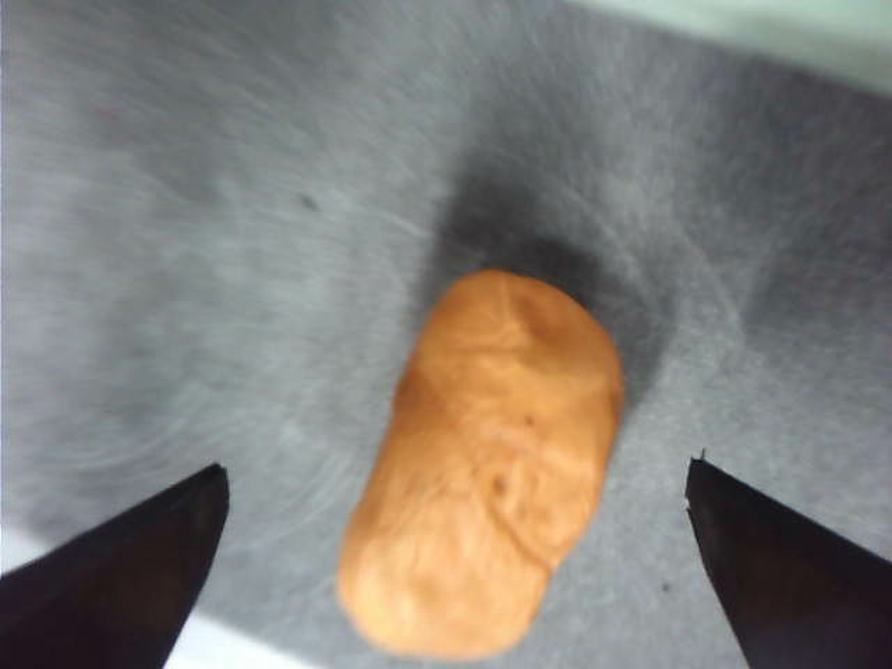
Relative to where the jaws point in the wrist view, the potato is 6 millimeters down.
The lateral move that lines the hand up with the potato is 4 millimeters right.
